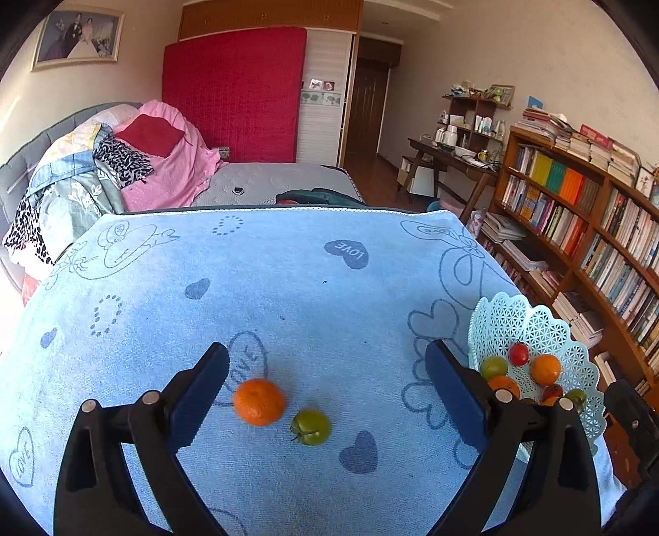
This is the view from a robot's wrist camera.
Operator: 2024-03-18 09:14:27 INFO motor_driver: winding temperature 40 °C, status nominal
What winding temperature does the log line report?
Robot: The log line reports a winding temperature of 40 °C.
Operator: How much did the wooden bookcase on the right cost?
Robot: The photo gives no way to tell what the bookcase cost.
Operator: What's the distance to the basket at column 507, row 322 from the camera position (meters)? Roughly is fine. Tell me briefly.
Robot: Its depth is about 0.24 meters.
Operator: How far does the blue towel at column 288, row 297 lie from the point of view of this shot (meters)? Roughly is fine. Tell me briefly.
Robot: It's roughly 0.29 meters from the lens.
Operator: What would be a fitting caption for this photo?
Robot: Fruit and a pale basket on a blue cloth in a book-filled bedroom.
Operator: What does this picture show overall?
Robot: A robot or hand-held gripper's dark jaws reach over a light blue cloth with fruit and a lattice basket on it, in a room with a bed and shelves full of books.
